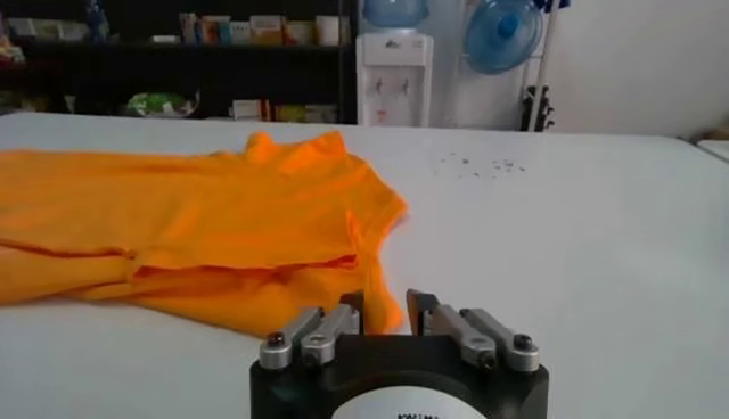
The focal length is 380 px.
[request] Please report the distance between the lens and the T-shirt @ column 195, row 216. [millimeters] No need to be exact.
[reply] From the viewpoint of this photo, the T-shirt @ column 195, row 216 is 365 mm away.
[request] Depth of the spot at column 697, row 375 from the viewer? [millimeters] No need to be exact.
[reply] The camera is separated from the spot at column 697, row 375 by 220 mm.
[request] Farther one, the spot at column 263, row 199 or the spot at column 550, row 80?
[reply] Out of the spot at column 263, row 199 and the spot at column 550, row 80, the one further from the camera is the spot at column 550, row 80.
